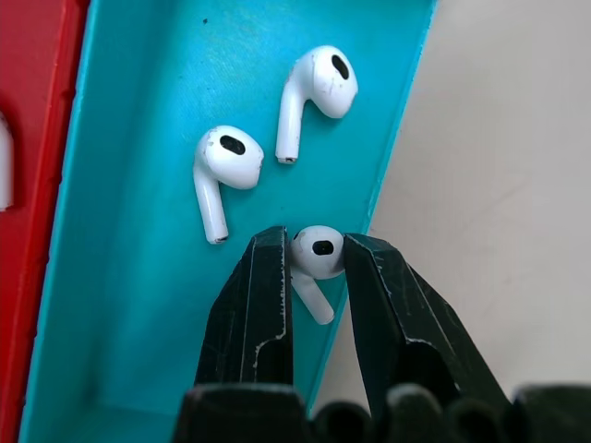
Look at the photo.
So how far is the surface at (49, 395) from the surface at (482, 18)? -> 16.2 centimeters
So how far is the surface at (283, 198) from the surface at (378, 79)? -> 4.6 centimeters
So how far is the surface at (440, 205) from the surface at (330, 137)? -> 4.4 centimeters
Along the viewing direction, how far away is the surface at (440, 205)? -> 12.1 centimeters
